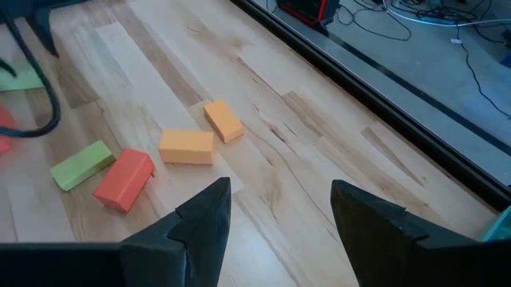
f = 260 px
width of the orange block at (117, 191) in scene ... 1.5 inches
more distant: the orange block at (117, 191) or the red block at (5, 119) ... the red block
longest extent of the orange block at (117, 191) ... 2.5 inches
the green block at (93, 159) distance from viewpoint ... 11.7 inches
